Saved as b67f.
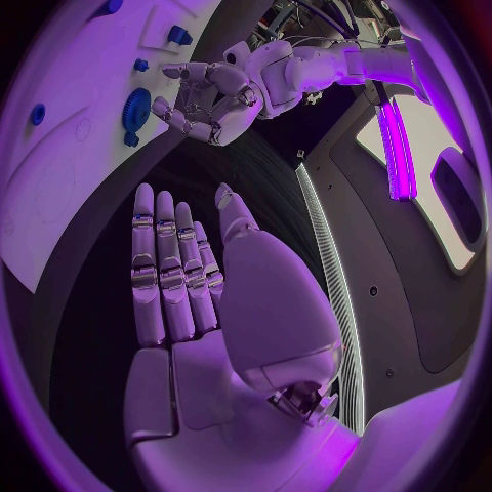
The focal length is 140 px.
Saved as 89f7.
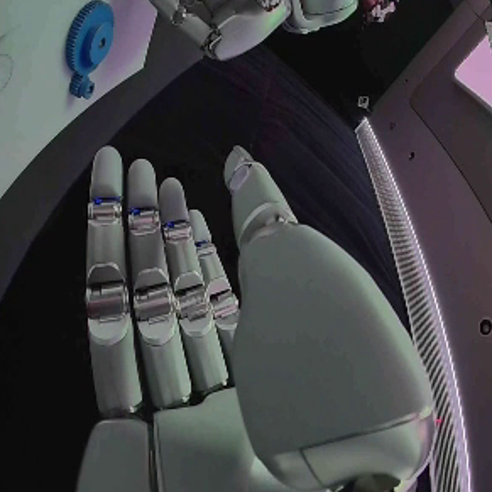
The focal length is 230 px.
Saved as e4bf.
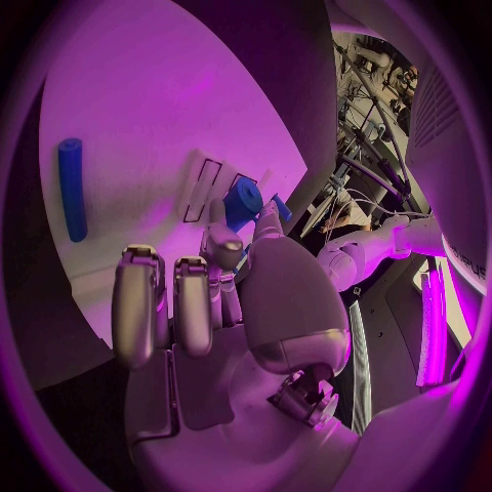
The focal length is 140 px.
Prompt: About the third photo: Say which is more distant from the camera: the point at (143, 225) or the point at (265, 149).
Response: The point at (265, 149).

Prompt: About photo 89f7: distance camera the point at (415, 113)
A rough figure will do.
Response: 1.9 meters.

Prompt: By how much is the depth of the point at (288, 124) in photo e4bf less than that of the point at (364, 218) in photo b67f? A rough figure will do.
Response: 1.2 meters.

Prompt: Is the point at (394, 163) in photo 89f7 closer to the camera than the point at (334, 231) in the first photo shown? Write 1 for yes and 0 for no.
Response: 0

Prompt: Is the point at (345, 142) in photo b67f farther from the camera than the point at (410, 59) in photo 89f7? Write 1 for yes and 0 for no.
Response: 0

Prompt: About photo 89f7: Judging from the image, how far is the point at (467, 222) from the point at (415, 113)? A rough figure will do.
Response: 1.3 meters.

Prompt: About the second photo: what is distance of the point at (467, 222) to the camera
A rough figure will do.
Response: 1.2 meters.

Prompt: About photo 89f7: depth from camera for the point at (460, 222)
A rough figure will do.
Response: 1.3 meters.

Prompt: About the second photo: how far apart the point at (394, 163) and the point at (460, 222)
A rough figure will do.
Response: 1.0 meters.

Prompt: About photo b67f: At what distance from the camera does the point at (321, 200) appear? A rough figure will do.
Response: 2.1 meters.

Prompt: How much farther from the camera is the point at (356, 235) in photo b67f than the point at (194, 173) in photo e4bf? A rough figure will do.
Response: 1.3 meters.

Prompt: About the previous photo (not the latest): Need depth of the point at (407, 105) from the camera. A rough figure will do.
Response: 2.0 meters.

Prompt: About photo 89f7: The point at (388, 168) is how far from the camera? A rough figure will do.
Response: 2.1 meters.

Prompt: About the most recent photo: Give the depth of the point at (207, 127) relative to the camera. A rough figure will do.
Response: 0.1 meters.

